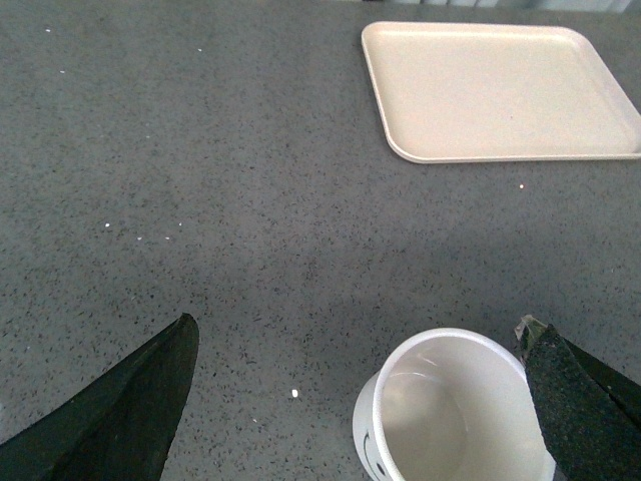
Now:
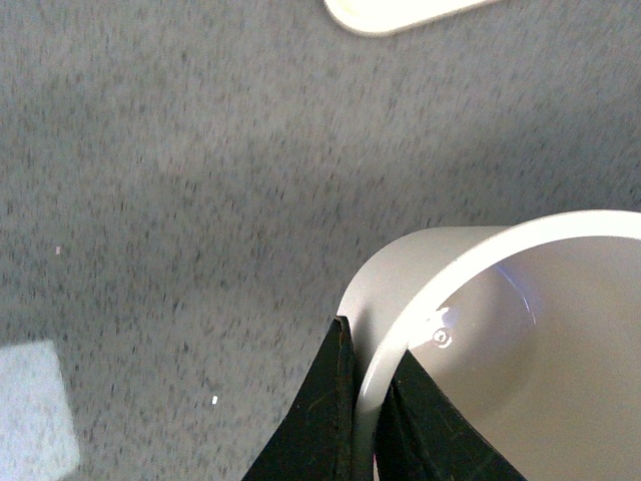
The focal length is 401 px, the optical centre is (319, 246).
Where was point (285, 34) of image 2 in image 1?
[355, 149]
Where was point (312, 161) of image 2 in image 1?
[358, 227]
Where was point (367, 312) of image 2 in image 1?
on the gripper
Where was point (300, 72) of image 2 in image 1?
[361, 173]
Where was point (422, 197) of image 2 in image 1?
[430, 268]
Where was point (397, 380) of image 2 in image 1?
on the gripper
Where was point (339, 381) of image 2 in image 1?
on the gripper
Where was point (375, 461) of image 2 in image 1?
on the gripper
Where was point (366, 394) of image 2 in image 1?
on the gripper
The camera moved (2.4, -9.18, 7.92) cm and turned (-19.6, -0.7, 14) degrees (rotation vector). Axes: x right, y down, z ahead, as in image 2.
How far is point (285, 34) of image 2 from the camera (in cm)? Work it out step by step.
In image 1: (355, 149)
Lens distortion: small
Corrected for the turn = (355, 149) rotated by (19.6, 0.7, -14) degrees = (319, -23)
Disparity in y = -23 - 34 = -57 px
Pixels from centre = -23 - 246 = -269 px
Depth = (focal length * move down - pixels from centre * move ahead) / disparity = (401 * (-9.18) - (-269) * 7.92) / (-57) = (-3681.18 - (-2130.48)) / (-57) = -1550.7 / (-57) = 27.2 cm
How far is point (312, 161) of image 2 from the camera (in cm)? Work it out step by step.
In image 1: (358, 227)
Lens distortion: small
Corrected for the turn = (358, 227) rotated by (19.6, 0.7, -14) degrees = (342, 72)
Disparity in y = 72 - 161 = -89 px
Pixels from centre = 72 - 246 = -174 px
Depth = (focal length * move down - pixels from centre * move ahead) / disparity = (401 * (-9.18) - (-174) * 7.92) / (-89) = (-3681.18 - (-1378.08)) / (-89) = -2303.1 / (-89) = 25.9 cm
